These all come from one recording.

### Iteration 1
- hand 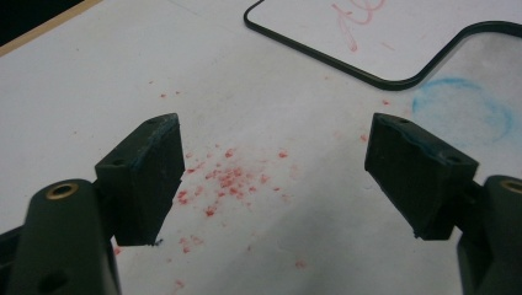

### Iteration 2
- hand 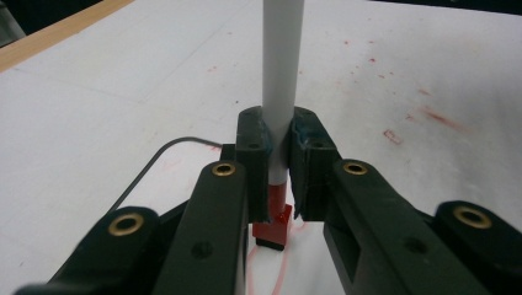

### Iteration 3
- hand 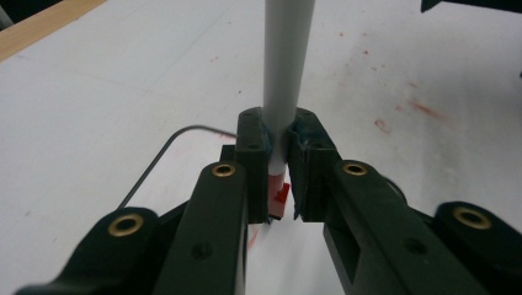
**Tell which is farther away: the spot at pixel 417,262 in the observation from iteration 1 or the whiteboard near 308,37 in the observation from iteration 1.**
whiteboard near 308,37 in the observation from iteration 1


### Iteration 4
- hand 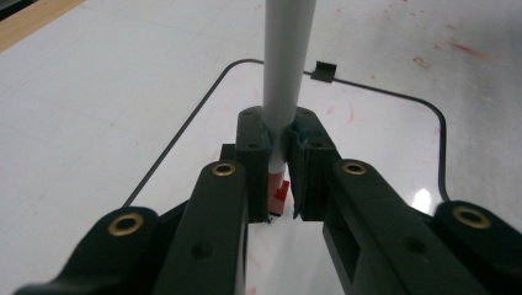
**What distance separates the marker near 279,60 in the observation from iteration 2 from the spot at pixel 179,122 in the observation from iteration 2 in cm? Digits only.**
14.2

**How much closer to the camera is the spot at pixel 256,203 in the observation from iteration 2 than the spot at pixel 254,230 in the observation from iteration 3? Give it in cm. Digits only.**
6.8

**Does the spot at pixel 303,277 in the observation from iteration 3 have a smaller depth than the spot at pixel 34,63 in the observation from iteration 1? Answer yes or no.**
Yes.

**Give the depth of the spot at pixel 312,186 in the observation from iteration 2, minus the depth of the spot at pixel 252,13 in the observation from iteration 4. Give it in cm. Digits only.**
-18.9

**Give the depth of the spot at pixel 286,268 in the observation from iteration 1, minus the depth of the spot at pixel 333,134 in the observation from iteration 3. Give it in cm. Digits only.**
-8.0

